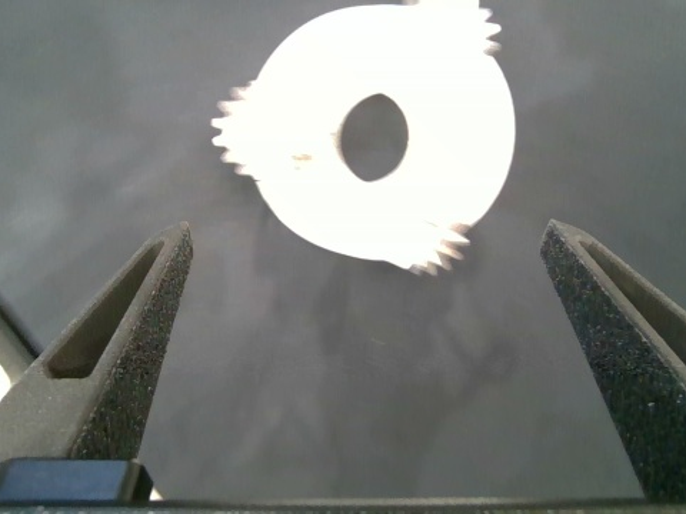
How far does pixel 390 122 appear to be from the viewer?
265 mm

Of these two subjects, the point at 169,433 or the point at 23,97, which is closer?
the point at 23,97

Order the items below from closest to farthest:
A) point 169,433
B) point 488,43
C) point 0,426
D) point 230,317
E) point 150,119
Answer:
point 0,426 → point 488,43 → point 150,119 → point 230,317 → point 169,433

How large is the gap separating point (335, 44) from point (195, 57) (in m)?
0.083

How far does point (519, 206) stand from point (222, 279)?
185 millimetres

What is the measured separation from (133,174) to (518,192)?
0.757ft

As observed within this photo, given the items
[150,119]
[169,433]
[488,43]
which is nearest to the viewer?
[488,43]

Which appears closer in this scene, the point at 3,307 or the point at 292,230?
the point at 292,230

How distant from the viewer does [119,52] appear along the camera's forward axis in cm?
26.8

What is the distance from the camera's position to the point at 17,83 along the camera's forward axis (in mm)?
276

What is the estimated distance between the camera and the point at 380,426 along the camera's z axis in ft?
1.011

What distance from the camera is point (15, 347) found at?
319 mm

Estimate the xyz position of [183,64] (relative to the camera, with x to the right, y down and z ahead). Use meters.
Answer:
(-0.093, -0.112, 0.267)

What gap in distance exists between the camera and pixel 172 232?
4.56 inches

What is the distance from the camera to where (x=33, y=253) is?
300mm

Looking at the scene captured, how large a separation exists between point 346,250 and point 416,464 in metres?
0.155

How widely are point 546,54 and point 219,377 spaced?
0.906 ft

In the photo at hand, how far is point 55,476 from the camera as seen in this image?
6.0cm

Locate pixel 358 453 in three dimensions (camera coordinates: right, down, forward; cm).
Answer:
(1.0, 13.3, 31.4)

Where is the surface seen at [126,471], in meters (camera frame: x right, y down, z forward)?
(-0.029, 0.029, 0.061)

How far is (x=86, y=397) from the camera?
7.2cm

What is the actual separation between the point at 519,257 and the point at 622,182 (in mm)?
68
